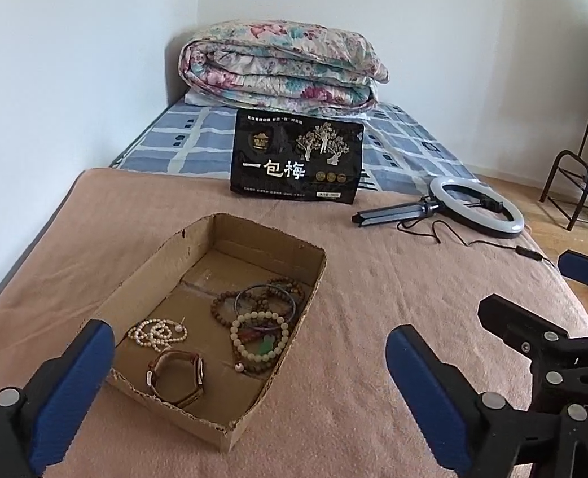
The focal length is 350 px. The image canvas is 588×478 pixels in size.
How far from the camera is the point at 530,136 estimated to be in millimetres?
1798

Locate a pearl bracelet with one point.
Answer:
(155, 331)

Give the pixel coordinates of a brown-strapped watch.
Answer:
(178, 375)

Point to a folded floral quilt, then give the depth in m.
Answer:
(283, 64), 1.099 m

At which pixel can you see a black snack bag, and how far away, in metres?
[297,157], 0.607 metres

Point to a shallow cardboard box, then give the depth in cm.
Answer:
[303,246], 43.1 cm

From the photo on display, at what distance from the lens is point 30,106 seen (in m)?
0.380

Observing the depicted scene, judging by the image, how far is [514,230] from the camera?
2.121ft

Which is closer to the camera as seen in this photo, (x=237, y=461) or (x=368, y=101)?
(x=237, y=461)

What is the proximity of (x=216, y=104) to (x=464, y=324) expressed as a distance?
3.435 feet

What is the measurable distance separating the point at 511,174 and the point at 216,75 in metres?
1.930

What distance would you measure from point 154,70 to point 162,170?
468mm

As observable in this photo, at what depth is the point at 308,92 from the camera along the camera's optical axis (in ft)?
3.805

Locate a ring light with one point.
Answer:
(478, 206)

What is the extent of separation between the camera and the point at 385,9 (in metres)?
1.387

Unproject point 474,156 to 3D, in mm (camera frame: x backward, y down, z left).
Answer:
(-1871, -485, -1108)

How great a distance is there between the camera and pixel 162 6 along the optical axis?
2.859 feet

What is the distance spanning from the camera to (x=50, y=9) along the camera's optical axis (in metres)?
0.357

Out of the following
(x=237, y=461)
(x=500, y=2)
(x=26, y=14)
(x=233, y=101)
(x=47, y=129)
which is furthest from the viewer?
(x=500, y=2)

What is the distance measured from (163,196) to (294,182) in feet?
0.768

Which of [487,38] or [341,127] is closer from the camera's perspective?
[341,127]

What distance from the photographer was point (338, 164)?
2.041 ft

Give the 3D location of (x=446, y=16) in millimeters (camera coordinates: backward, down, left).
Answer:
(-1403, -1118, -829)
